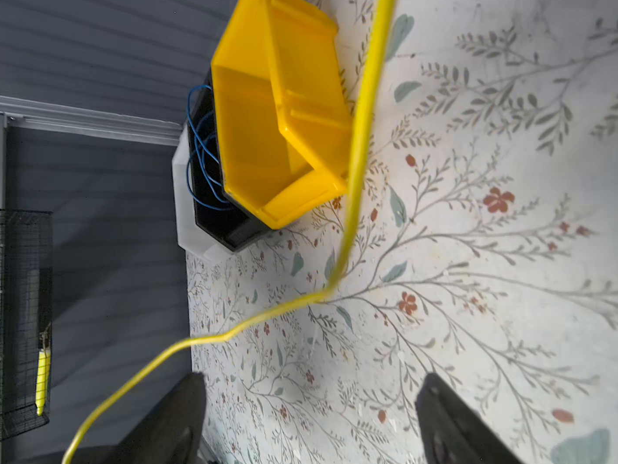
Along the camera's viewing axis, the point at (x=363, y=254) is 25.1 cm out.
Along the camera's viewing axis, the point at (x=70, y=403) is 67.3 cm out.
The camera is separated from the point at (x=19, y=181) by 66.1 cm.
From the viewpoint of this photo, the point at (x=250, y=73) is 32.5 cm away.
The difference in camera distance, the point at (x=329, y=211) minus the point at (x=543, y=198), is 14.1 cm.
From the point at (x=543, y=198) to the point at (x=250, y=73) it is 29.7 cm.
